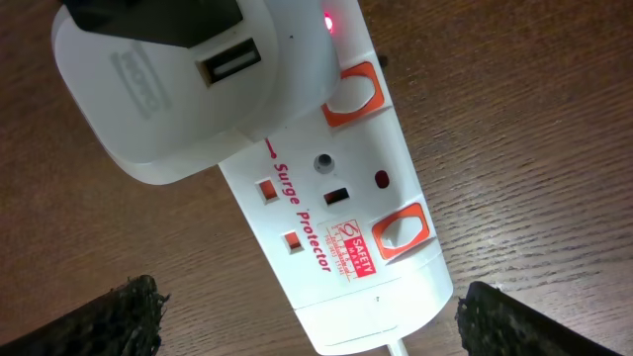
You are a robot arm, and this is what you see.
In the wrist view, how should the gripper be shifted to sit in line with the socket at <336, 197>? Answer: right: 0.8 cm, up: 1.6 cm
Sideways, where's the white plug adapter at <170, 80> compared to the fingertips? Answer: left: 3.3 cm
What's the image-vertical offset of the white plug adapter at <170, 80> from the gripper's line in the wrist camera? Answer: up: 6.1 cm
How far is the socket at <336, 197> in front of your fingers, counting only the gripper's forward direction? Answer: 3.0 cm
